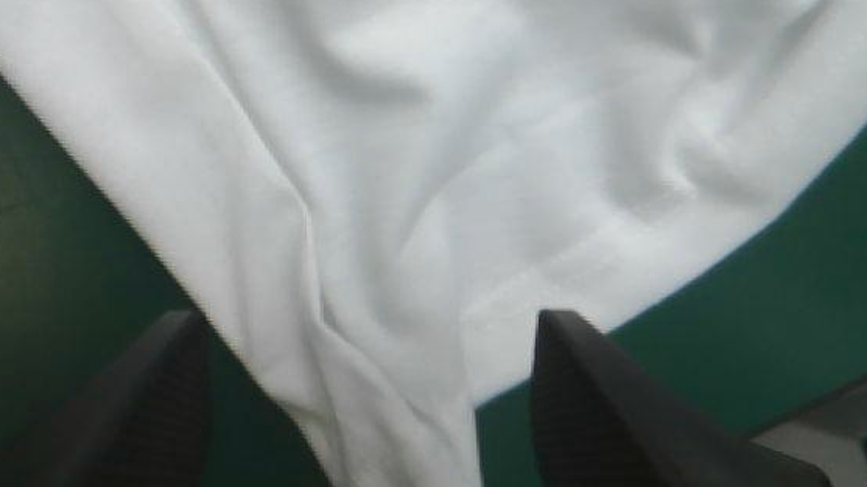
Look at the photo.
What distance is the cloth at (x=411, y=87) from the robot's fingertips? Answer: 5.7 cm.
